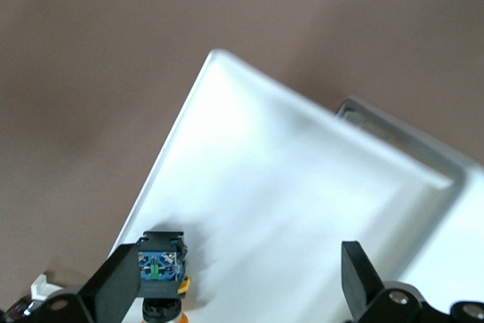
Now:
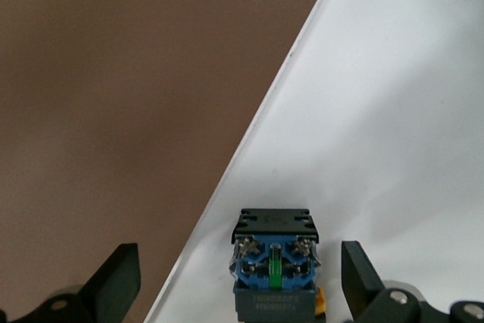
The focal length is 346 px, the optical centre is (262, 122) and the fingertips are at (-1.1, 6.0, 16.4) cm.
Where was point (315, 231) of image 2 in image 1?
[177, 248]
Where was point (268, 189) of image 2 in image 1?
[158, 220]
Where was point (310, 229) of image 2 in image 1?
[173, 248]
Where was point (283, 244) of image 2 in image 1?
[158, 256]
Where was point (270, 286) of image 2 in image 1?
[151, 279]
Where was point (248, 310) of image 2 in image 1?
[141, 291]
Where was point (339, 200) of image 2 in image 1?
[202, 227]
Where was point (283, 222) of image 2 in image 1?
[161, 243]
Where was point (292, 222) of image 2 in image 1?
[166, 243]
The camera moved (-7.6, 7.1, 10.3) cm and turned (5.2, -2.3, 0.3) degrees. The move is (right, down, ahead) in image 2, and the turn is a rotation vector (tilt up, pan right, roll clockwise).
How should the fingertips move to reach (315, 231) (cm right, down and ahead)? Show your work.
Same point in image 1: (177, 248)
Lens distortion: small
Without the rotation = (177, 248) rotated by (-5.2, 2.3, -0.3) degrees = (189, 284)
Disparity in x = 189 - 315 = -126 px
Pixels from centre = 189 - 262 = -73 px
Depth = (focal length · move right - pixels from centre · move ahead) / disparity = (346 · (-7.6) - (-73) · 10.3) / (-126) = (-2629.6 - (-751.9)) / (-126) = -1877.7 / (-126) = 14.9 cm
Right of the camera = (x - centre x) · depth / focal length = (315 - 262) · 14.9 / 346 = 2.3 cm
Down from the camera = (y - centre y) · depth / focal length = (231 - 122) · 14.9 / 346 = 4.7 cm
From the fingertips = (right, down, depth) - fingertips = (2.3, 4.7, 14.9) - (-1.1, 6.0, 16.4) = (3.4, -1.3, -1.5) cm
Between the fingers? maybe
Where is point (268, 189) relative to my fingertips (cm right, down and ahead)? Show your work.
Same point in image 1: (158, 220)
Lens distortion: small
Without the rotation = (158, 220) rotated by (-5.2, 2.3, -0.3) degrees = (171, 254)
Disparity in x = 171 - 268 = -97 px
Pixels from centre = 171 - 262 = -91 px
Depth = (focal length · move right - pixels from centre · move ahead) / disparity = (346 · (-7.6) - (-91) · 10.3) / (-97) = (-2629.6 - (-937.3)) / (-97) = -1692.3 / (-97) = 17.4 cm
Right of the camera = (x - centre x) · depth / focal length = (268 - 262) · 17.4 / 346 = 0.3 cm
Down from the camera = (y - centre y) · depth / focal length = (189 - 122) · 17.4 / 346 = 3.4 cm
From the fingertips = (right, down, depth) - fingertips = (0.3, 3.4, 17.4) - (-1.1, 6.0, 16.4) = (1.4, -2.6, 1.0) cm
Between the fingers? no
